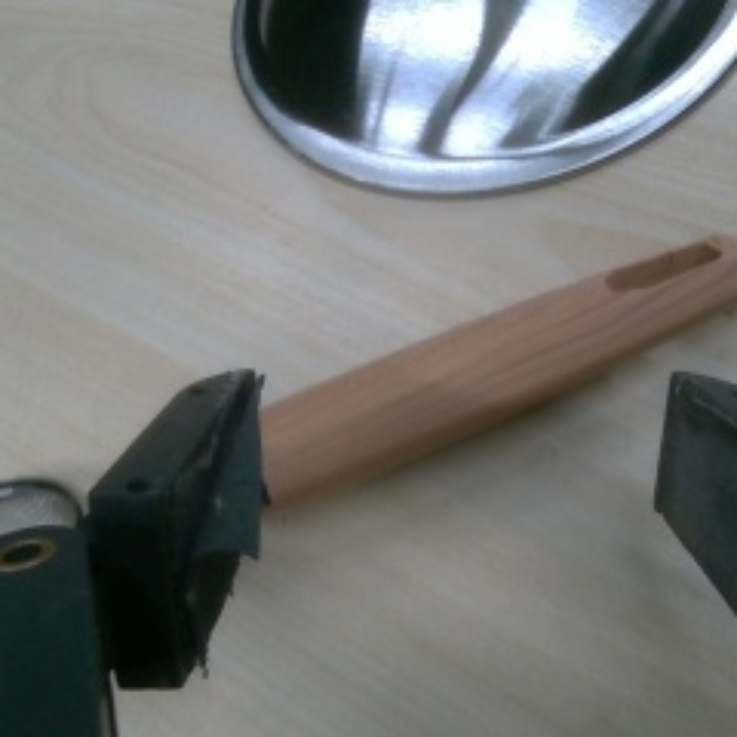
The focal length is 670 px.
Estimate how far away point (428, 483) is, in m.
0.140
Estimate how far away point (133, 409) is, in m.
0.162
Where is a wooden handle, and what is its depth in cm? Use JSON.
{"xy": [446, 388], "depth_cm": 13.0}
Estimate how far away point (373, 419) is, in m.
0.130
